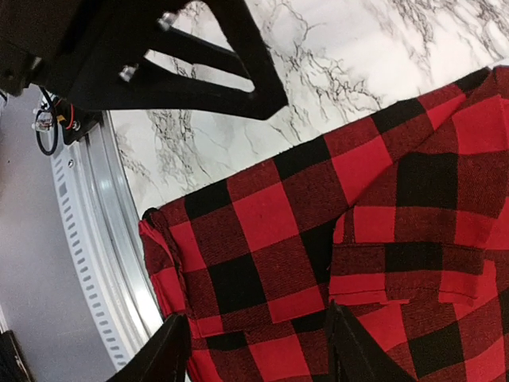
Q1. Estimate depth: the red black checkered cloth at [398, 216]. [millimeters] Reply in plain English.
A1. Looks like 147mm.

